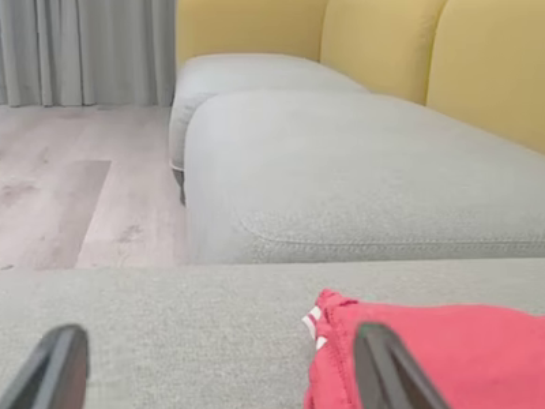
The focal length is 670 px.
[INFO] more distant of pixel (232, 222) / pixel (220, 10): Pixel (220, 10)
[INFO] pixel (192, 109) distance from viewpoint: 1.82 m
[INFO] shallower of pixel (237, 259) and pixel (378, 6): Pixel (237, 259)
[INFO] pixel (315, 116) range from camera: 1.21 m
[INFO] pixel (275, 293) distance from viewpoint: 0.45 m
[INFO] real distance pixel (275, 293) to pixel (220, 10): 2.56 m
